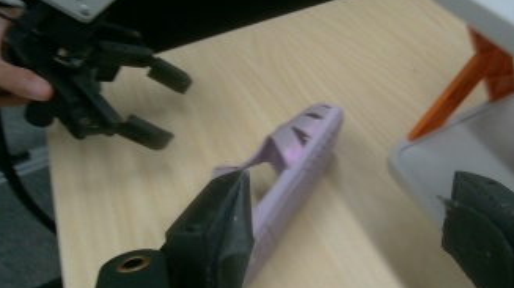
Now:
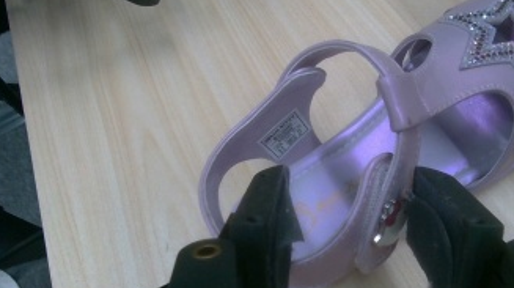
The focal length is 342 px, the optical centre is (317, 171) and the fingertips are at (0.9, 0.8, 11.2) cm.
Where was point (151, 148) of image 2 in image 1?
[149, 241]
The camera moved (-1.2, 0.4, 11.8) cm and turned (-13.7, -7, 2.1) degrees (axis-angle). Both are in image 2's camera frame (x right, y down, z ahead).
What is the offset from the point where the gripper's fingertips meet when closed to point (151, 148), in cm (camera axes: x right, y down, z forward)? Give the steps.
Match in image 1: (149, 241)
Lens distortion: small
Corrected for the turn = (149, 241) rotated by (13.7, 7, -2.1) degrees = (202, 162)
Parallax in x = 202 - 151 = 51 px
Pixels from centre = 202 - 317 = -115 px
Depth = (focal length * move right - pixels from centre * move ahead) / parallax = (342 * (-1.2) - (-115) * 11.8) / 51 = (-410.4 - (-1357)) / 51 = 946.6 / 51 = 18.6 cm
Right of the camera = (x - centre x) * depth / focal length = (151 - 317) * 18.6 / 342 = -9.0 cm
Down from the camera = (y - centre y) * depth / focal length = (148 - 171) * 18.6 / 342 = -1.3 cm
From the fingertips = (right, down, depth) - fingertips = (-9.0, -1.3, 18.6) - (0.9, 0.8, 11.2) = (-9.9, -2.1, 7.4) cm
Is that point where the fingertips would close? no
